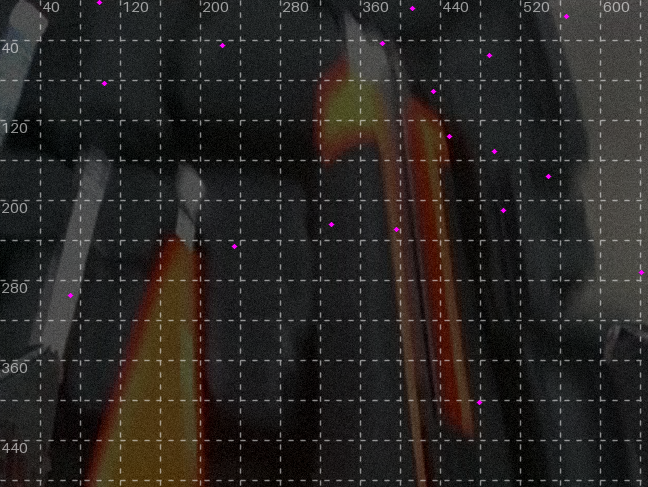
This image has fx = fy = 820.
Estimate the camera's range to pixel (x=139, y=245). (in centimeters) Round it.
Roughly 15 centimetres.

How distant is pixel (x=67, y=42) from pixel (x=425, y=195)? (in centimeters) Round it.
Roughly 9 centimetres.

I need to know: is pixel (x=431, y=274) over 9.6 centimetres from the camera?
Yes.

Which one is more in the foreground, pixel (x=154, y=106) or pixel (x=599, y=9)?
Pixel (x=154, y=106).

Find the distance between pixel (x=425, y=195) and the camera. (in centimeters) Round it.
Roughly 17 centimetres.

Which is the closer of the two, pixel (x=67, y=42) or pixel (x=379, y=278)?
Pixel (x=379, y=278).

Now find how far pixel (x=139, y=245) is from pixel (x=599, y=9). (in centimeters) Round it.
Roughly 15 centimetres.

